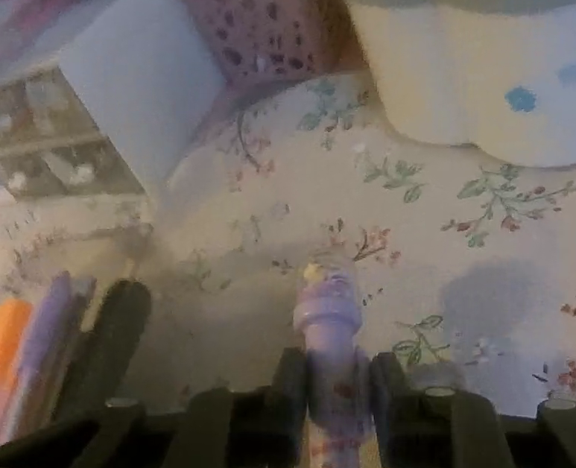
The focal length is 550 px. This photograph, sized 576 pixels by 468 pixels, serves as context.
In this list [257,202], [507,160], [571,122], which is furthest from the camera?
[257,202]

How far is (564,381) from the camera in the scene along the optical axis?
0.504 ft

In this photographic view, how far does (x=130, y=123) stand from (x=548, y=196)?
0.694 feet

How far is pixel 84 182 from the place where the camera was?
12.57 inches

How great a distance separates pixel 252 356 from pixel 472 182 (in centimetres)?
11.4

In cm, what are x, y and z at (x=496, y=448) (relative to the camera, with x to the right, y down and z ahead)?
(2.9, 3.1, 7.1)

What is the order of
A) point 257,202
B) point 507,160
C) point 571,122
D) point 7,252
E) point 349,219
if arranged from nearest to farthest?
point 571,122 < point 507,160 < point 349,219 < point 257,202 < point 7,252

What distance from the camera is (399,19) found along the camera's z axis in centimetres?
19.6

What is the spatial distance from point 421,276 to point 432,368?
40 millimetres

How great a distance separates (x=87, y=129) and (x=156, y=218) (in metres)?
0.060

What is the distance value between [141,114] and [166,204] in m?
0.053

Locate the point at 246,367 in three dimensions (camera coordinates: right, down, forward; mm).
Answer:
(-16, 51, 207)

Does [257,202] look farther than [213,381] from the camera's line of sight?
Yes

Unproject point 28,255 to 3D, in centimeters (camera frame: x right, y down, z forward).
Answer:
(-16.0, 1.3, 31.6)

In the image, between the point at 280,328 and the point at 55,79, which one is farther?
the point at 55,79

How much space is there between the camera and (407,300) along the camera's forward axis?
0.199 metres

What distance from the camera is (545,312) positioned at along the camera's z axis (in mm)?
172

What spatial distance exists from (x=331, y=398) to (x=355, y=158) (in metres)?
0.160

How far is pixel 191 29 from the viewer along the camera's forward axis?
32.1 centimetres

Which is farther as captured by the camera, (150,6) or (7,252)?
(7,252)

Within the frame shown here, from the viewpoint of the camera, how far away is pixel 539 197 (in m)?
0.203

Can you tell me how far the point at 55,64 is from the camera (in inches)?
9.66

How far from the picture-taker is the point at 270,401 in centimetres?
9.6
